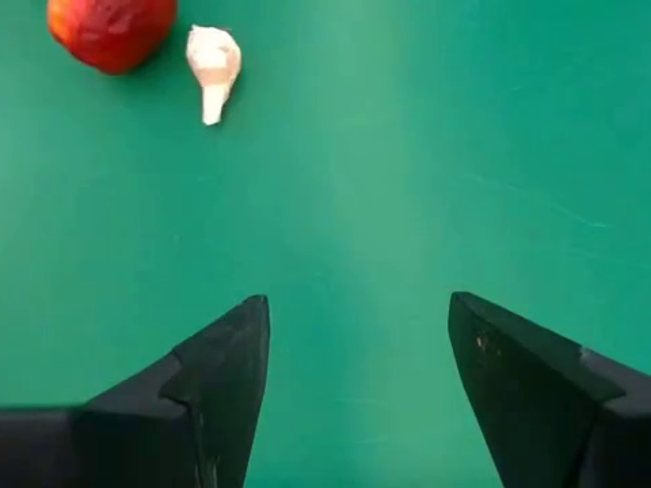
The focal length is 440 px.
Please tell me the depth of the spot at pixel 282,335 as seen from the camera. Reply in plain English.
Answer:
Seen from the camera, the spot at pixel 282,335 lies at a depth of 33.0 centimetres.
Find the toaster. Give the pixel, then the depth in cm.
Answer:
I can't see the toaster here.
Range to the apple? Reply in plain English.
Answer:
Seen from the camera, the apple lies at a depth of 28.9 centimetres.
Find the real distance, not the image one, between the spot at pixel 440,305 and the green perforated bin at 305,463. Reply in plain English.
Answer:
This photo doesn't show any green perforated bin.
how far between the garlic bulb at 210,57 and the spot at pixel 472,252
Reply in plain English.
Answer:
In the real scene, the garlic bulb at 210,57 and the spot at pixel 472,252 are separated by 24.5 centimetres, point to point.
